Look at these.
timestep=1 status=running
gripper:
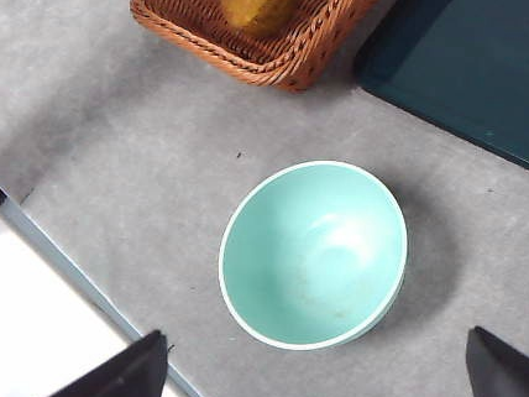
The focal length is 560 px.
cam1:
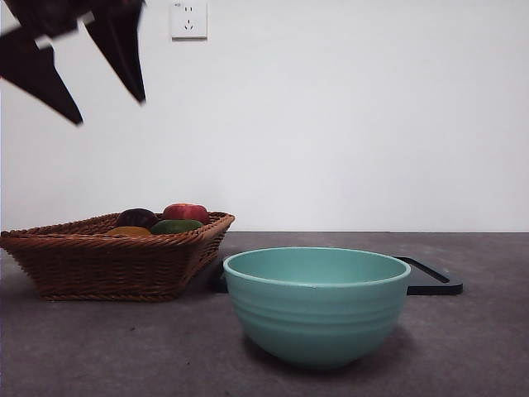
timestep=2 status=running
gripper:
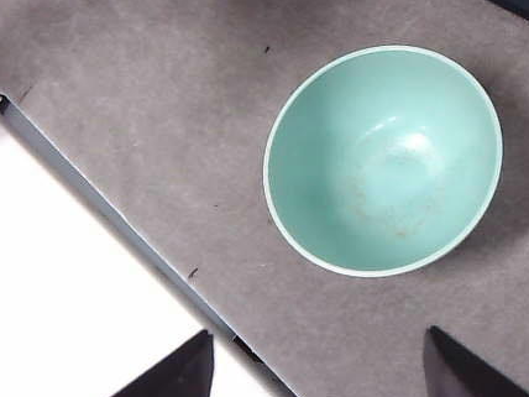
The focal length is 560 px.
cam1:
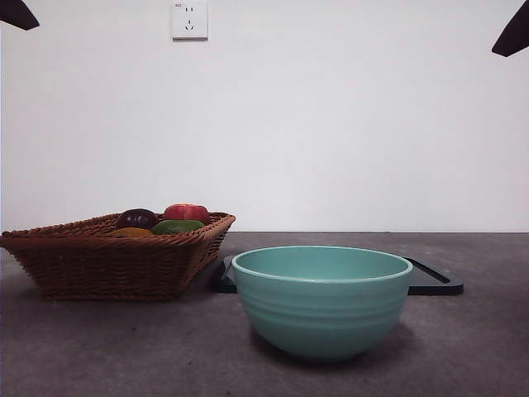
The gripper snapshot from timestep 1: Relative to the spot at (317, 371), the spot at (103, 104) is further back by 7in.
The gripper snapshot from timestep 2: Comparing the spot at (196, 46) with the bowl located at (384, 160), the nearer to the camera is the bowl located at (384, 160).
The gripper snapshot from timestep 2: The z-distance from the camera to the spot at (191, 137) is 15in.
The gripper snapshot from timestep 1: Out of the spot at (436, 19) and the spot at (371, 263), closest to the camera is the spot at (371, 263).
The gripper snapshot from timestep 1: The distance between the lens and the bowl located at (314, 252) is 15in.
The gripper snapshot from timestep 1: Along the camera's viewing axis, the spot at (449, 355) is 13in out.
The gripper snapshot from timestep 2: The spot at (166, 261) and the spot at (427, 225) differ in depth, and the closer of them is the spot at (427, 225).
